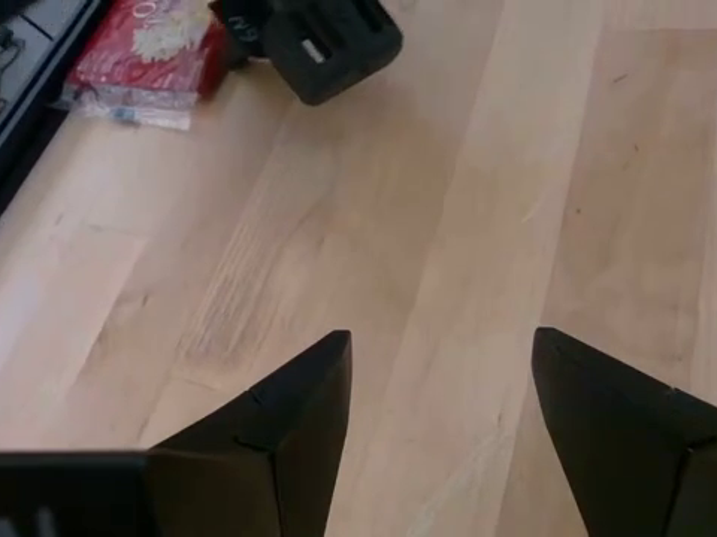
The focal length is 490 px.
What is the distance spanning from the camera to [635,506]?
2.57 inches

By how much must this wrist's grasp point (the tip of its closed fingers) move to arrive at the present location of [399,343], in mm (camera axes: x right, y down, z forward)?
(-4, 7, 68)

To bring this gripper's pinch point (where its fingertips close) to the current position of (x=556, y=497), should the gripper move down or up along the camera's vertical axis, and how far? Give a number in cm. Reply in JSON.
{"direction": "down", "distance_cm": 4.9}

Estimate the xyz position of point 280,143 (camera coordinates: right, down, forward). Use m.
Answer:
(-0.037, -0.060, 0.239)

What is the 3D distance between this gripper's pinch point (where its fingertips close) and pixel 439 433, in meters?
0.06

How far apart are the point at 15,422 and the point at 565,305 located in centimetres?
23.6

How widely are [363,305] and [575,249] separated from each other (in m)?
0.08

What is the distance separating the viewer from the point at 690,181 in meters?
0.16

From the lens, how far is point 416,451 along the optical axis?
15.9 cm

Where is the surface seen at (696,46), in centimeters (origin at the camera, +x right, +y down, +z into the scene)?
(13.7, -9.0, 18.3)

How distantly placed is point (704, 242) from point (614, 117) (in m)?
0.06

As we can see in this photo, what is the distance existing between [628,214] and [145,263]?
20.9 cm

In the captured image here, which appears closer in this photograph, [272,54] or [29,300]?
[272,54]

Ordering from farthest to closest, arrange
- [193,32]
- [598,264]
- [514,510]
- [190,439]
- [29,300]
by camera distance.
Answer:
[193,32]
[29,300]
[598,264]
[514,510]
[190,439]

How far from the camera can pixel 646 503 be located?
63mm

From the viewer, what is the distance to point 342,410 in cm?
9.6

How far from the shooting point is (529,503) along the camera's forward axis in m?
0.14

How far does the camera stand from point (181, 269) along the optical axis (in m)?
0.23

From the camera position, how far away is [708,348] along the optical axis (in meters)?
0.14

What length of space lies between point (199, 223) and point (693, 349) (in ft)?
0.68

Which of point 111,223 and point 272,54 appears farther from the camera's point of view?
point 111,223

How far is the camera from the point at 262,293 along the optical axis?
0.677ft

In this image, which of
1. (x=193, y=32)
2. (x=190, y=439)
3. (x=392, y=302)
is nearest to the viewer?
(x=190, y=439)

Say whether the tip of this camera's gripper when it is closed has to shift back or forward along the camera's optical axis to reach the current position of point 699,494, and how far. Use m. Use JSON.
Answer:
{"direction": "back", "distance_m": 0.056}

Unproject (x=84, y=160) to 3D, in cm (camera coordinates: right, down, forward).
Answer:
(-15.4, -6.1, 28.7)

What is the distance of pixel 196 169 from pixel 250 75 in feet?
0.20

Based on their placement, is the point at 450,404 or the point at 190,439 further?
the point at 450,404
